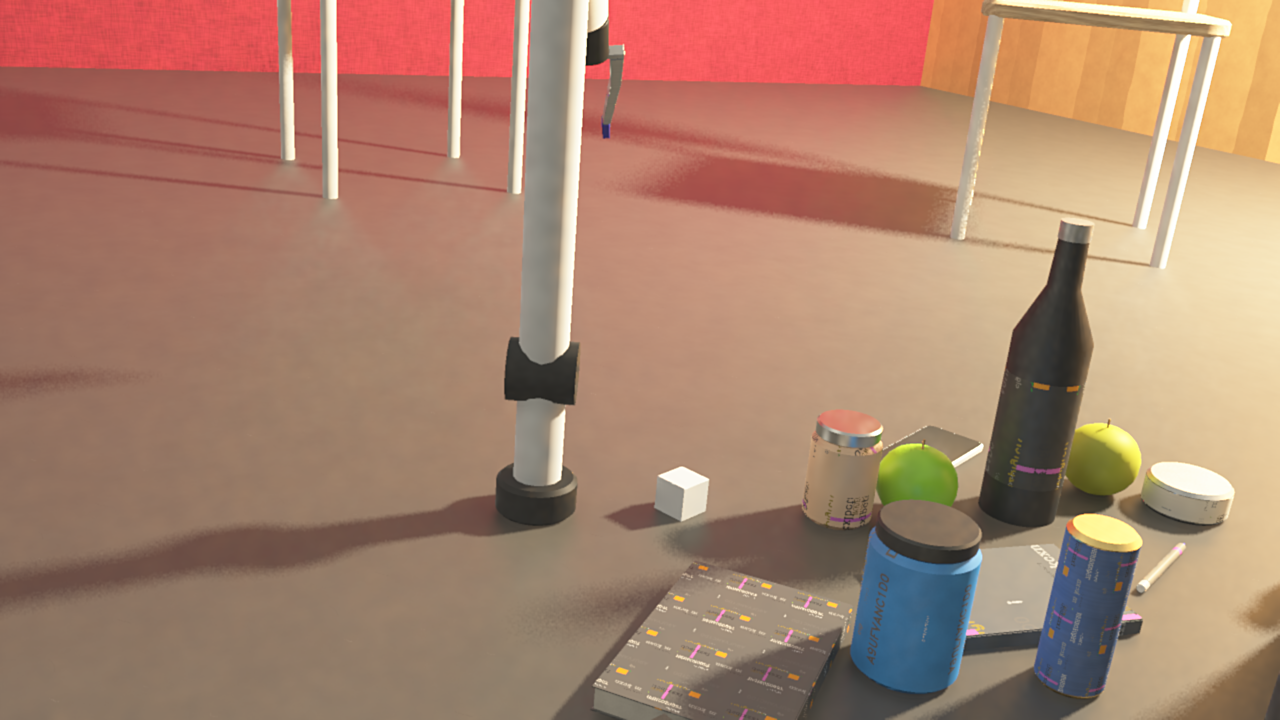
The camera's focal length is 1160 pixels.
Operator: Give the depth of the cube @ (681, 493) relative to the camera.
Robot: roughly 109.1cm
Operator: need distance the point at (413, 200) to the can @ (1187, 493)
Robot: roughly 154.5cm
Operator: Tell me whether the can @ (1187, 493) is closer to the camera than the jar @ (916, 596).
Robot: nope
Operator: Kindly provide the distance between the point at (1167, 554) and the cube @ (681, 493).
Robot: roughly 46.7cm
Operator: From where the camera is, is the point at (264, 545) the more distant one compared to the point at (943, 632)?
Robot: yep
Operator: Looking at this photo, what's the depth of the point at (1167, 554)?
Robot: roughly 110.2cm
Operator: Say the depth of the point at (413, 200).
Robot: roughly 226.6cm
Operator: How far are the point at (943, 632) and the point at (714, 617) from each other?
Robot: roughly 17.5cm
